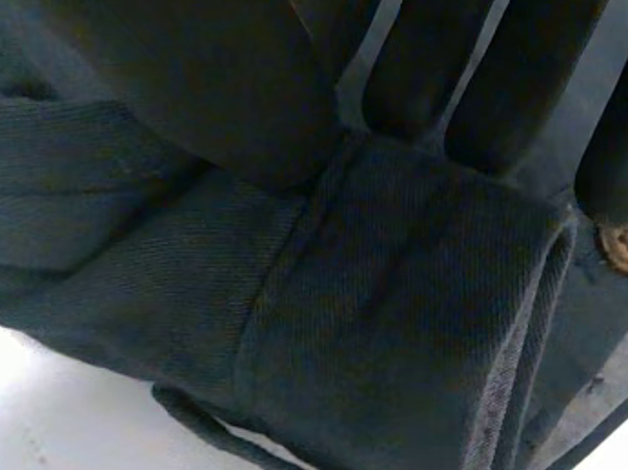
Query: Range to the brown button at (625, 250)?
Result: From where the picture was taken, the brown button at (625, 250) is about 19.4 centimeters away.
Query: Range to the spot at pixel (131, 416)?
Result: From where the picture was taken, the spot at pixel (131, 416) is about 13.9 centimeters away.
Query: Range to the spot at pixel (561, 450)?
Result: From where the picture was taken, the spot at pixel (561, 450) is about 16.5 centimeters away.
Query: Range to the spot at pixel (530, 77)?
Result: From where the picture was taken, the spot at pixel (530, 77) is about 13.6 centimeters away.
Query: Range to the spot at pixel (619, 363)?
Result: From where the picture was taken, the spot at pixel (619, 363) is about 18.1 centimeters away.
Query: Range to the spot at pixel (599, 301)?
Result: From where the picture was taken, the spot at pixel (599, 301) is about 18.4 centimeters away.
